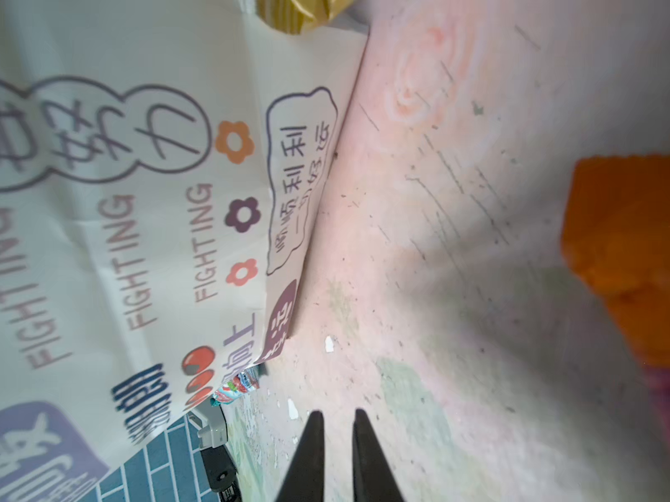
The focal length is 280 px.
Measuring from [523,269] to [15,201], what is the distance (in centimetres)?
14.0

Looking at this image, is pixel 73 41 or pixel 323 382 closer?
pixel 73 41

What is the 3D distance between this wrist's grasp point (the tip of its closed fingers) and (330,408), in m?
0.10

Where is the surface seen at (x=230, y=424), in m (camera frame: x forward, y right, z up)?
(0.462, -0.175, -0.272)

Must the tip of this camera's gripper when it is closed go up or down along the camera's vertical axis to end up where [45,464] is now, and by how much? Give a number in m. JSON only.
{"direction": "down", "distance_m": 0.022}

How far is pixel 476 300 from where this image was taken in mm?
98

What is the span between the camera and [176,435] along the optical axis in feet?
2.04

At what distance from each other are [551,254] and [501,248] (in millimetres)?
13

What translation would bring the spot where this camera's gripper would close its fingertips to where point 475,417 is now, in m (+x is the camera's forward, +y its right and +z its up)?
(0.010, 0.053, -0.004)

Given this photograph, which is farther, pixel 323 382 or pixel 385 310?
pixel 323 382

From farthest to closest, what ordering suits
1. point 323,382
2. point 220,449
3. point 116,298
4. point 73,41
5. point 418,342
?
point 220,449
point 323,382
point 418,342
point 116,298
point 73,41

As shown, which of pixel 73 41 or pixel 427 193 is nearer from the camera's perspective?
pixel 73 41

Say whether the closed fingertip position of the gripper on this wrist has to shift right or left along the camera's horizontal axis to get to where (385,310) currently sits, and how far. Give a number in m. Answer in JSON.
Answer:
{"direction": "right", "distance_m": 0.026}

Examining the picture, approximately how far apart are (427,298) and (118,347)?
12.3cm

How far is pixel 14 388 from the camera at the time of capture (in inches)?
3.47

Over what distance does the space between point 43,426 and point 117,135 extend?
10.2 centimetres

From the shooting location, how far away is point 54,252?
8.1cm

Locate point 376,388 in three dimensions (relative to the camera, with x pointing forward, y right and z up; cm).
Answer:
(14.7, 2.2, -6.7)

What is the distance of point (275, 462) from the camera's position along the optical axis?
296 millimetres

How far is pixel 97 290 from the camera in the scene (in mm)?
94

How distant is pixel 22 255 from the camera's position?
3.05 inches

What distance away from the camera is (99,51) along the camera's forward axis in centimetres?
7.0

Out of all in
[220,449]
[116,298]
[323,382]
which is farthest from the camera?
[220,449]

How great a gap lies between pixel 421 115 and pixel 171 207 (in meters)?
0.10

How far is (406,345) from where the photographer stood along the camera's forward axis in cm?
12.6

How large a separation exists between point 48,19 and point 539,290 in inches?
5.37

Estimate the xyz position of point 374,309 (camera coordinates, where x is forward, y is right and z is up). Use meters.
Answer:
(0.141, 0.020, -0.028)
